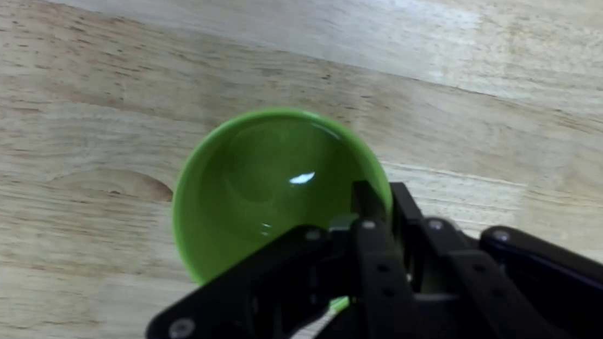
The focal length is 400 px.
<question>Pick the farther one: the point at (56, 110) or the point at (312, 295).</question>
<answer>the point at (56, 110)</answer>
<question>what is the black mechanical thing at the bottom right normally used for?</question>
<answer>gripping and picking things up</answer>
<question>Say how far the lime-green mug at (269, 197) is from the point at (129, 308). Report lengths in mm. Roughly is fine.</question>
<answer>120 mm</answer>
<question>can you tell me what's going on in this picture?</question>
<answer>a black robot gripper is reaching over the rim of a green cup on a light wooden surface.</answer>
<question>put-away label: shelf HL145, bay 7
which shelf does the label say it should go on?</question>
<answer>shelf HL145</answer>
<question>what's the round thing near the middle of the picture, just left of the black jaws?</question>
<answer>it's a shiny green cup.</answer>
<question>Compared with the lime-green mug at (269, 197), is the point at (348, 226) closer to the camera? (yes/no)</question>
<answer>yes</answer>
